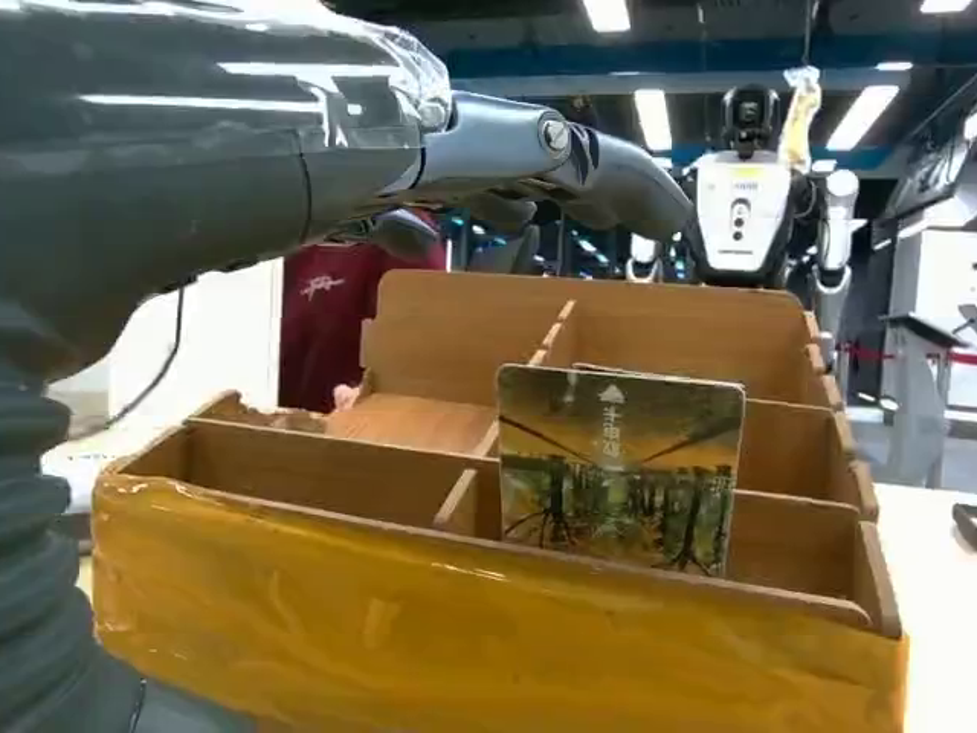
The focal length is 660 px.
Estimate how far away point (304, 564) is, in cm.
16.0
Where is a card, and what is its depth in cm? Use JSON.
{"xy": [617, 439], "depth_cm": 14.5}
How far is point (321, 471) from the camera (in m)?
0.193
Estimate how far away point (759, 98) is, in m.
2.024
